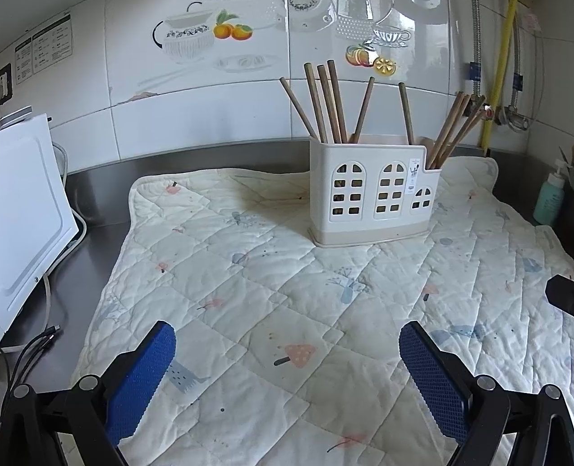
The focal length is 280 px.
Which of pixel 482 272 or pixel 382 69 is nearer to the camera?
pixel 482 272

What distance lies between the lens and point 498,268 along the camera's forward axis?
31.5cm

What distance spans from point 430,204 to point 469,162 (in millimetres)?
245

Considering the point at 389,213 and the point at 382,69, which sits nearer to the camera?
the point at 389,213

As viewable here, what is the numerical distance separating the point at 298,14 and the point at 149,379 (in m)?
0.517

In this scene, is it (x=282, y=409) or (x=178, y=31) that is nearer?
(x=282, y=409)

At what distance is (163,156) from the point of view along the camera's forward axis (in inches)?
17.66

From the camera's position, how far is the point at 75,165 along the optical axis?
437 mm

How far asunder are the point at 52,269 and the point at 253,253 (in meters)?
0.358

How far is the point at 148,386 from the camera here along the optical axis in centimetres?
7.8

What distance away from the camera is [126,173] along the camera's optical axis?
45.4 centimetres

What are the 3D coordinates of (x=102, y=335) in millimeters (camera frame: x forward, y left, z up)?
(239, 202, -109)

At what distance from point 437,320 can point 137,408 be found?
0.927ft

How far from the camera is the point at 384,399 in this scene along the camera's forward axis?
0.186m

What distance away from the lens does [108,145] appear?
433 mm

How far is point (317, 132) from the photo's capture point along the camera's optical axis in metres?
0.477

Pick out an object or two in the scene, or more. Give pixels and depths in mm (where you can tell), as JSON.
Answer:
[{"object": "white utensil holder", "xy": [374, 193], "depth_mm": 346}, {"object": "quilted mat", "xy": [284, 296], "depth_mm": 296}, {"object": "white appliance", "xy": [0, 220]}]

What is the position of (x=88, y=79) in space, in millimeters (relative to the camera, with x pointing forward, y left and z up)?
(359, 367, 290)
